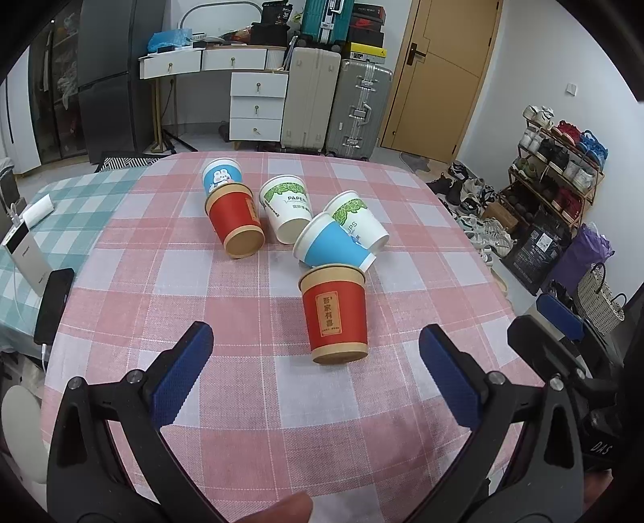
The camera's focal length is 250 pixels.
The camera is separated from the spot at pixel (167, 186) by 41 cm.
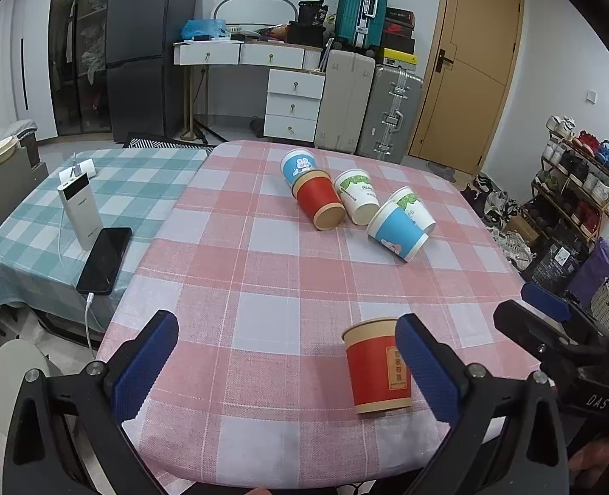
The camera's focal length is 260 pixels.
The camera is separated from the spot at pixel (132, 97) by 131 cm.
